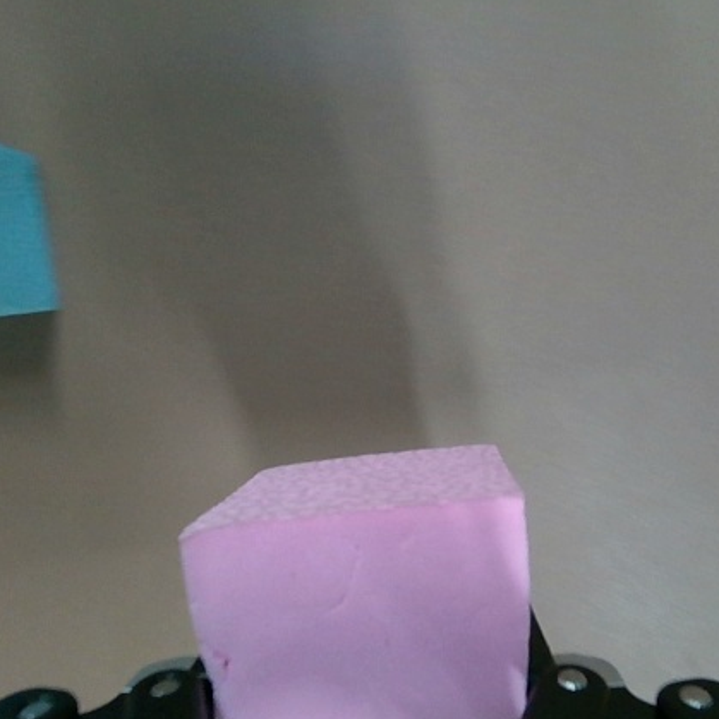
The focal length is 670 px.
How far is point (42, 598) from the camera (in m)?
0.270
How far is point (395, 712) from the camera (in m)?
0.115
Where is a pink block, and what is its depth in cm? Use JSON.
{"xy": [359, 584], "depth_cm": 11.4}
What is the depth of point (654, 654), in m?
0.261
